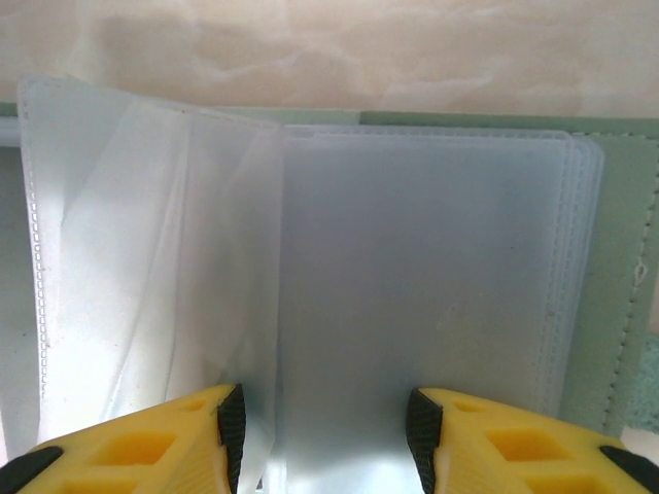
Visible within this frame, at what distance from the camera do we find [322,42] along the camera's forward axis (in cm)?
8.1

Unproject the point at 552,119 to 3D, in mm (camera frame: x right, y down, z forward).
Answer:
(43, -26, 78)

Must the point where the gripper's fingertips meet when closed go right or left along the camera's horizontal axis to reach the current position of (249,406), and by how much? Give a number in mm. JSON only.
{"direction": "left", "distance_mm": 19}

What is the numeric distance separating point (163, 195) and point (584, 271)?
0.288 ft

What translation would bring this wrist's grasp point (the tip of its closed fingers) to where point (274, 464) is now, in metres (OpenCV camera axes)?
(-0.014, 0.014, 0.000)

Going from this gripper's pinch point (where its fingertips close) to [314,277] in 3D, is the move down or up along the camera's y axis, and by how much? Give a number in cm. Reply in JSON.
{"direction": "up", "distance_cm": 3.0}

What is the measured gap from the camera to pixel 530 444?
70mm

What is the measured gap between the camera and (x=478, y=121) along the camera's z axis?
0.079m

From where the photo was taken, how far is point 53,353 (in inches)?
3.75

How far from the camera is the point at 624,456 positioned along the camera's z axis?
0.060 meters

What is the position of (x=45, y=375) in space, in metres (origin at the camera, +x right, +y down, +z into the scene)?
(-0.068, 0.030, 0.096)

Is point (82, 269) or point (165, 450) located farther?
point (82, 269)

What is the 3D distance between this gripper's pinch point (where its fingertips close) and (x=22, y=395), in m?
0.076

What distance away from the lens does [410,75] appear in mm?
80

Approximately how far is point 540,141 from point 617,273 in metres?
0.031

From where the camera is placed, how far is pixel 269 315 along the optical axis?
0.285ft

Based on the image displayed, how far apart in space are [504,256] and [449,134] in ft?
0.087

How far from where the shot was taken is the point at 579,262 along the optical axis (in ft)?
0.263

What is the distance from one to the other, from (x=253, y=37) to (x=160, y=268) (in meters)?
0.052

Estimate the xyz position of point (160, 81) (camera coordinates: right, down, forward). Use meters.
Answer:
(-0.037, -0.037, 0.087)

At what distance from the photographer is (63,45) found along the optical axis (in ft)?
0.289

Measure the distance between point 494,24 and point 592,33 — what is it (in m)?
0.018

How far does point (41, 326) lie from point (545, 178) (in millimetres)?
115
